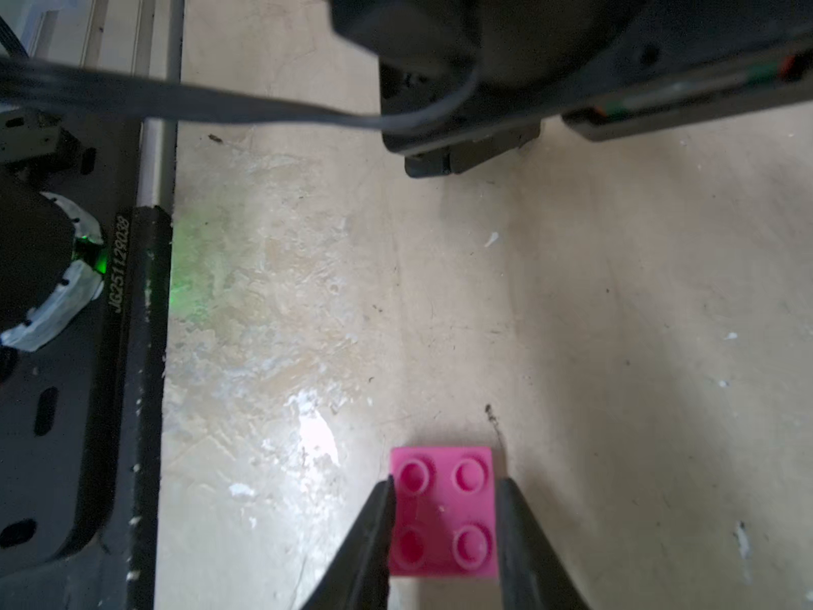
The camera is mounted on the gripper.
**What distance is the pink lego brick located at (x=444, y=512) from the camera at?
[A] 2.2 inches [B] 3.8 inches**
[B] 3.8 inches

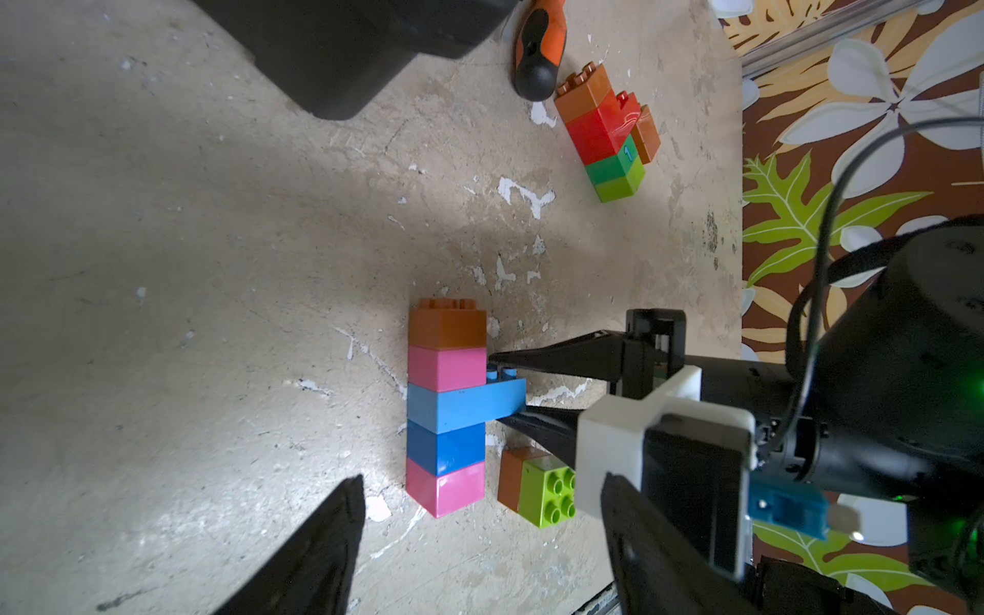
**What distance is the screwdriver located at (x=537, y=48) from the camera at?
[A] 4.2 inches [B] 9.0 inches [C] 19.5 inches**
[B] 9.0 inches

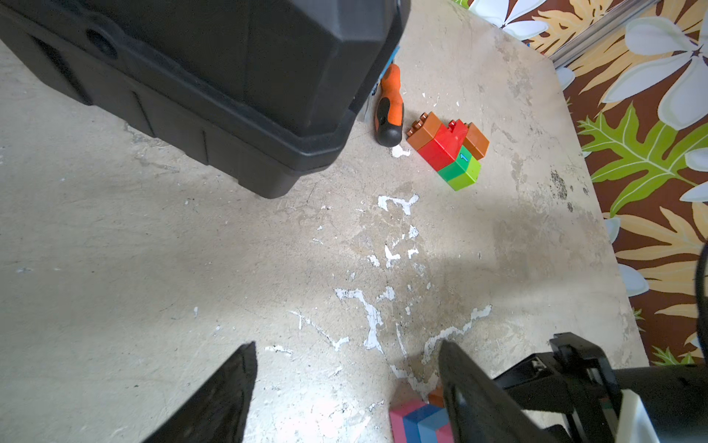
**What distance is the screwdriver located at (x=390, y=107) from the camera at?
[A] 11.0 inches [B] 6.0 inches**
[A] 11.0 inches

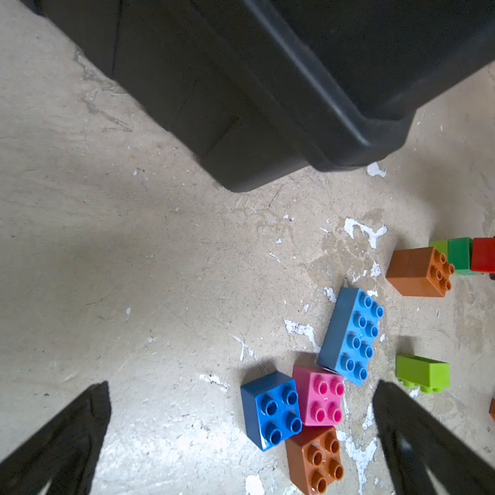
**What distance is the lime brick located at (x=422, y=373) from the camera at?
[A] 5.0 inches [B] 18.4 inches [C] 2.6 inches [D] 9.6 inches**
[D] 9.6 inches

